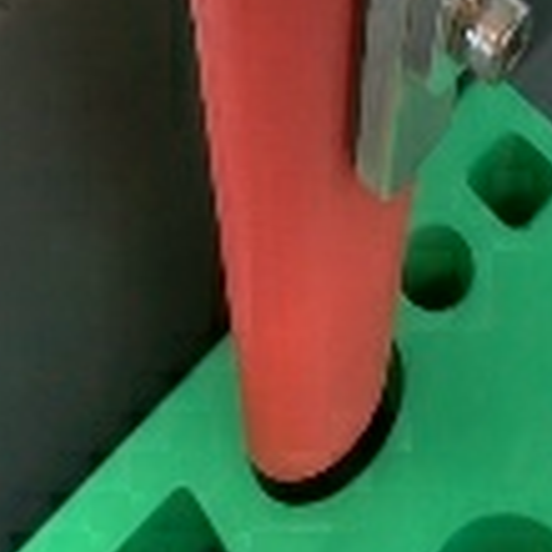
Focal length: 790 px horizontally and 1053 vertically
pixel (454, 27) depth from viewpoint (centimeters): 12
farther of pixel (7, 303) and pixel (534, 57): pixel (534, 57)
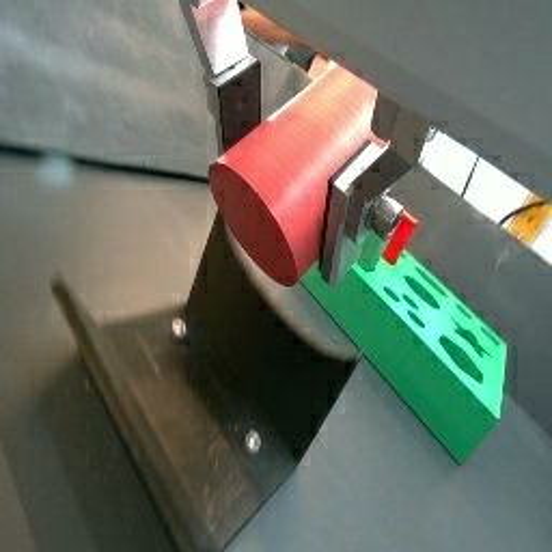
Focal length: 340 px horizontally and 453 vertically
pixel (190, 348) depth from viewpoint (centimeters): 23
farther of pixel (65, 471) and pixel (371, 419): pixel (371, 419)
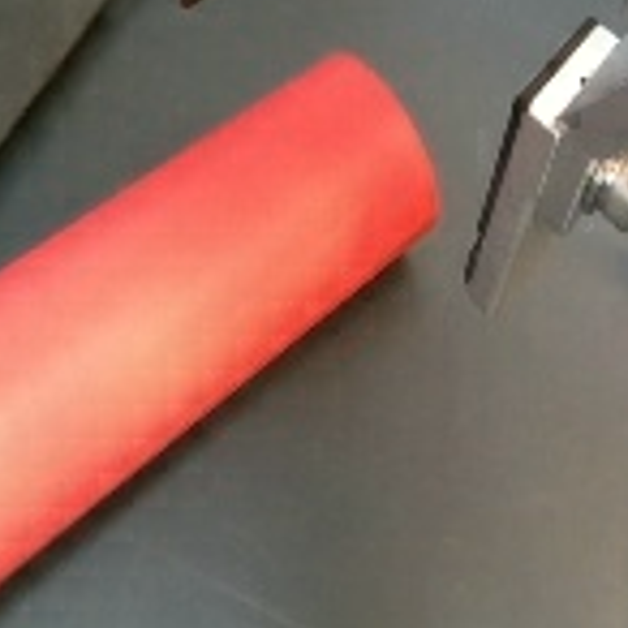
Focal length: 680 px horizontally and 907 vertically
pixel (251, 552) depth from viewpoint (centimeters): 17
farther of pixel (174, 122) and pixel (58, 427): pixel (174, 122)
